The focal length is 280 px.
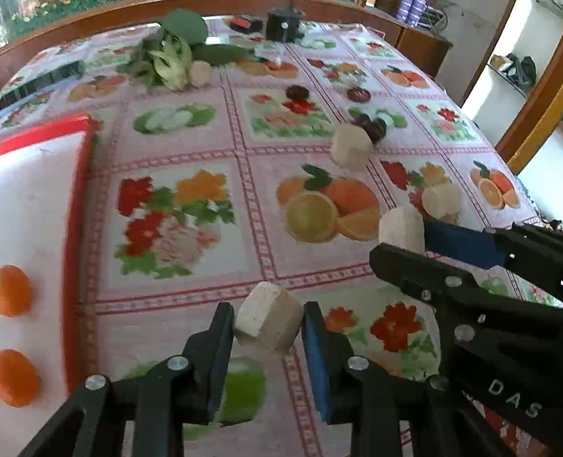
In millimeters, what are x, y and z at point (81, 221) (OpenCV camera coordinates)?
(-152, -7, 172)

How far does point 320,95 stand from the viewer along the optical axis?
0.321 metres

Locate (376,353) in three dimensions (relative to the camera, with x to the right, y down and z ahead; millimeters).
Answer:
(63, 80, 161)

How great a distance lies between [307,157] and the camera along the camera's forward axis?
248 mm

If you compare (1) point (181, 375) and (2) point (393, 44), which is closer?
(1) point (181, 375)

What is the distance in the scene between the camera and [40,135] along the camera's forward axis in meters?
0.189

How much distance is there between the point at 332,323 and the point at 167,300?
105 mm

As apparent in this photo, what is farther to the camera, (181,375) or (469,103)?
(469,103)

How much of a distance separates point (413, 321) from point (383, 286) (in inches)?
1.40

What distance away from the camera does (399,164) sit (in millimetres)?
270

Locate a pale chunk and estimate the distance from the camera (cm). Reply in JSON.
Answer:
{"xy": [269, 322], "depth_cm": 10.1}

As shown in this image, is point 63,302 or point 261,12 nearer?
point 63,302

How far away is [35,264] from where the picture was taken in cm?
14.5

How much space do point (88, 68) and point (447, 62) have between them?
171.9 centimetres

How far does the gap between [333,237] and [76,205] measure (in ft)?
0.623

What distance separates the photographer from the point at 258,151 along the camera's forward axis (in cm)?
24.1

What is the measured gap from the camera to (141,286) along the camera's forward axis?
158 millimetres

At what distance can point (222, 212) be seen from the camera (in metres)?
0.200
